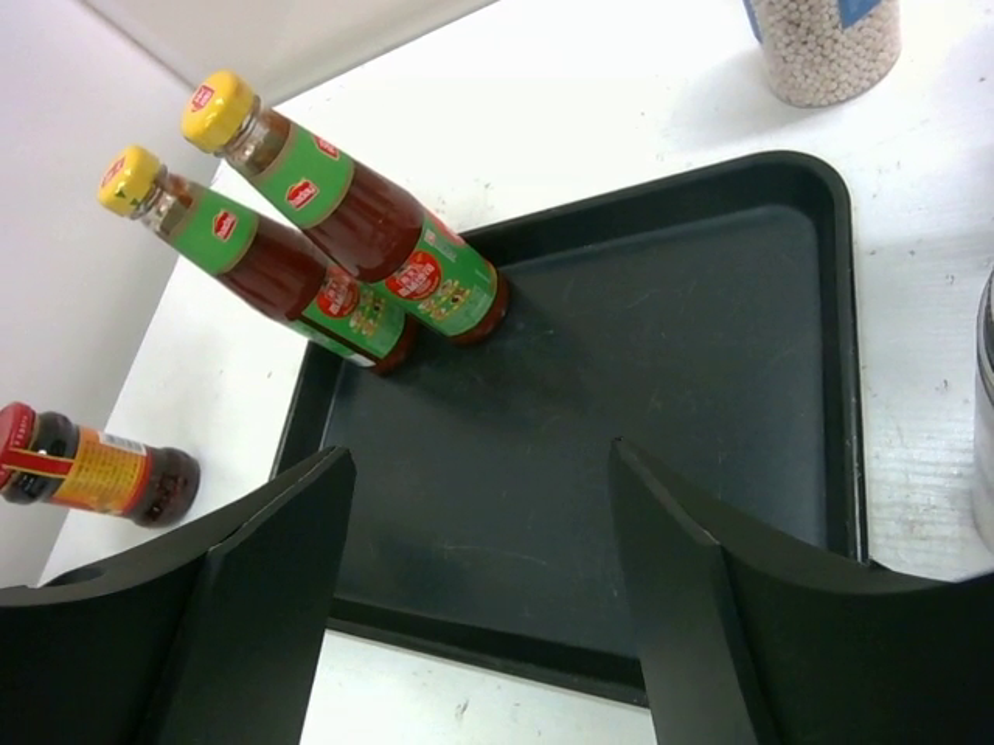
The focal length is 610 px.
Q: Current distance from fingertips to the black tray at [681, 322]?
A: 0.182 meters
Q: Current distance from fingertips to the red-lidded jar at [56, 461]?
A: 0.403 meters
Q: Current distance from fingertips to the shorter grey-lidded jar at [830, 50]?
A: 0.257 meters
